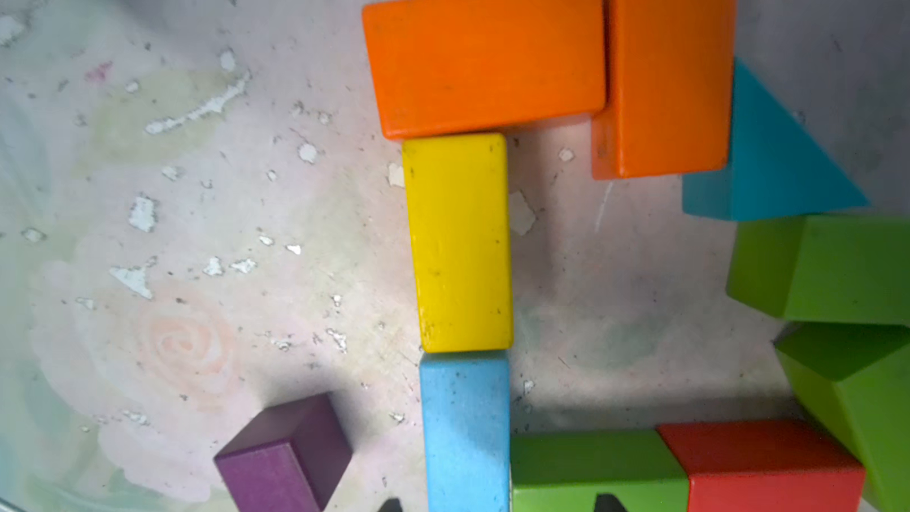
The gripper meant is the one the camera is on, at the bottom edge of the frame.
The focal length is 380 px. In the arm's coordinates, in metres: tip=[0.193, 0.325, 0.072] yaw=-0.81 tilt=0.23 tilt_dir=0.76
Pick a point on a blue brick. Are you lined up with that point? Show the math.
Blue brick: pixel (466, 437)
Going straight down, the gripper lands at: (490, 433)
Error right in the picture ≈ -0.008 m
Error up in the picture ≈ -0.001 m
Picture right, in the arm's axes = (cos(yaw), sin(yaw)) = (cos(-0.81), sin(-0.81)) = (0.689, -0.724)
Picture up, in the arm's axes = (-sin(yaw), cos(yaw)) = (0.724, 0.689)
Move = error right × picture right + error up × picture up = -0.008 × (0.689, -0.724) + (-0.001) × (0.724, 0.689) = (-0.006, 0.005) m
Target = tip + move = (0.193, 0.325) + (-0.006, 0.005) = (0.187, 0.330) m
Distance to move = √((-0.006)² + 0.005²) = 0.008 m
Lined up (within 0.02 m)? 0.008 < 0.02, so yes
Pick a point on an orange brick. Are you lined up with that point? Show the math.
Orange brick: pixel (483, 56)
Going straight down, the gripper lands at: (490, 433)
Error right in the picture ≈ -0.002 m
Error up in the picture ≈ 0.103 m
Picture right, in the arm's axes = (cos(yaw), sin(yaw)) = (cos(-0.81), sin(-0.81)) = (0.689, -0.724)
Picture up, in the arm's axes = (-sin(yaw), cos(yaw)) = (0.724, 0.689)
Move = error right × picture right + error up × picture up = -0.002 × (0.689, -0.724) + 0.103 × (0.724, 0.689) = (0.073, 0.072) m
Target = tip + move = (0.193, 0.325) + (0.073, 0.072) = (0.266, 0.397) m
Distance to move = √(0.073² + 0.072²) = 0.103 m
Lined up (within 0.02 m)? 0.103 ≥ 0.02, so no
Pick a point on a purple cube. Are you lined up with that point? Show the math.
Purple cube: pixel (284, 460)
Going straight down, the gripper lands at: (490, 433)
Error right in the picture ≈ -0.068 m
Error up in the picture ≈ -0.009 m
Picture right, in the arm's axes = (cos(yaw), sin(yaw)) = (cos(-0.81), sin(-0.81)) = (0.689, -0.724)
Picture up, in the arm's axes = (-sin(yaw), cos(yaw)) = (0.724, 0.689)
Move = error right × picture right + error up × picture up = -0.068 × (0.689, -0.724) + (-0.009) × (0.724, 0.689) = (-0.053, 0.043) m
Target = tip + move = (0.193, 0.325) + (-0.053, 0.043) = (0.140, 0.368) m
Distance to move = √((-0.053)² + 0.043²) = 0.068 m
Lined up (within 0.02 m)? 0.068 ≥ 0.02, so no
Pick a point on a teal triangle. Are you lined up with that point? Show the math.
Teal triangle: pixel (766, 160)
Going straight down, the gripper lands at: (490, 433)
Error right in the picture ≈ 0.074 m
Error up in the picture ≈ 0.079 m
Picture right, in the arm's axes = (cos(yaw), sin(yaw)) = (cos(-0.81), sin(-0.81)) = (0.689, -0.724)
Picture up, in the arm's axes = (-sin(yaw), cos(yaw)) = (0.724, 0.689)
Move = error right × picture right + error up × picture up = 0.074 × (0.689, -0.724) + 0.079 × (0.724, 0.689) = (0.108, 0.001) m
Target = tip + move = (0.193, 0.325) + (0.108, 0.001) = (0.301, 0.326) m
Distance to move = √(0.108² + 0.001²) = 0.108 m
Lined up (within 0.02 m)? 0.108 ≥ 0.02, so no
